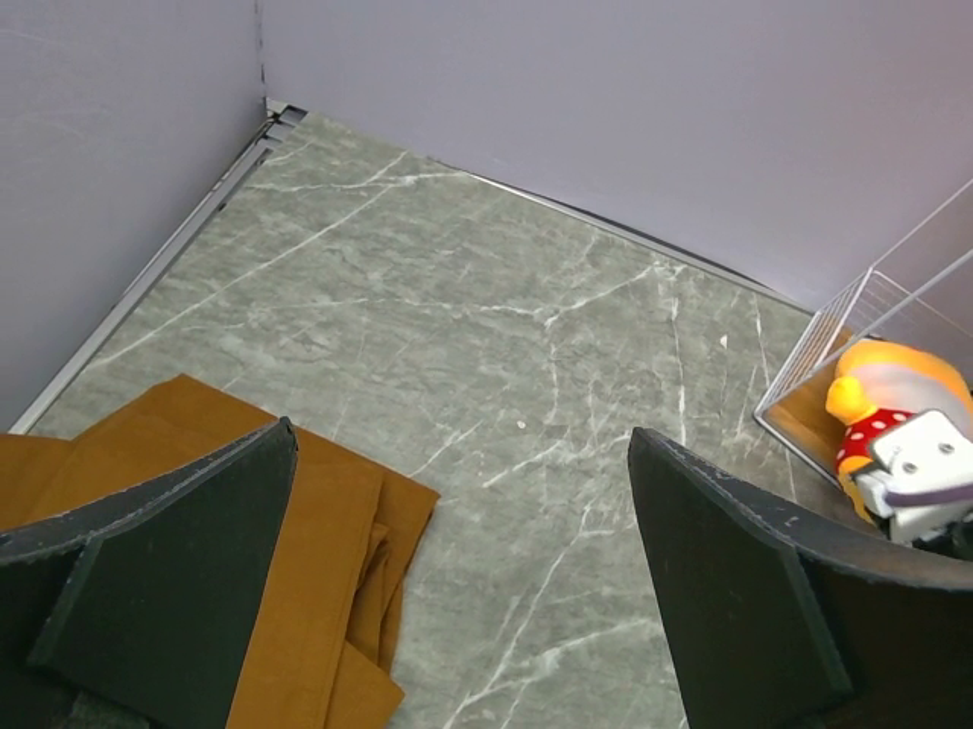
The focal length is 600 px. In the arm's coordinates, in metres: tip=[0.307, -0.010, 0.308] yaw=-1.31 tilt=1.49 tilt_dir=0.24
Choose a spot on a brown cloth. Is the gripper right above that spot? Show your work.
Brown cloth: at (326, 631)
Going straight down, the gripper lands at: (358, 636)
Error right in the picture ≈ -0.020 m
Error up in the picture ≈ -0.004 m
Picture right, in the arm's axes = (cos(yaw), sin(yaw)) = (cos(-1.31), sin(-1.31)) = (0.258, -0.966)
Picture up, in the arm's axes = (-sin(yaw), cos(yaw)) = (0.966, 0.258)
Move = error right · picture right + error up · picture up = -0.020 · (0.258, -0.966) + (-0.004) · (0.966, 0.258) = (-0.009, 0.018) m
Target = tip + move = (0.307, -0.010) + (-0.009, 0.018) = (0.298, 0.008) m
Distance to move = √((-0.009)² + 0.018²) = 0.02012 m
Lined up (within 0.02 m)? 0.02012 ≥ 0.02, so no
